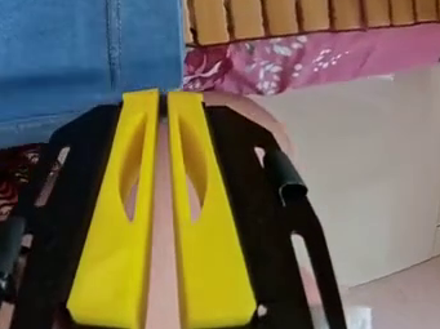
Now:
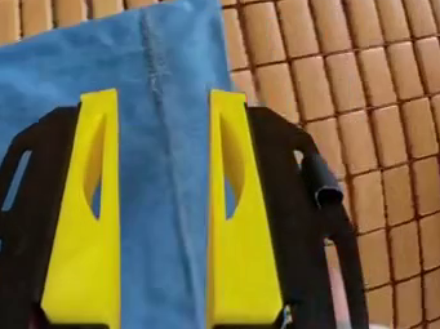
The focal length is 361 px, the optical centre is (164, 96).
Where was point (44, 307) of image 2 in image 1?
on the gripper
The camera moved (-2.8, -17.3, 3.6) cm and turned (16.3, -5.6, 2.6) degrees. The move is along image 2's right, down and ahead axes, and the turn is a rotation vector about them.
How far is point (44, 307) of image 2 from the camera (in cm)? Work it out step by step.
Same point in image 1: it moves with the camera, so can't triangulate
Depth: about 5.8 cm
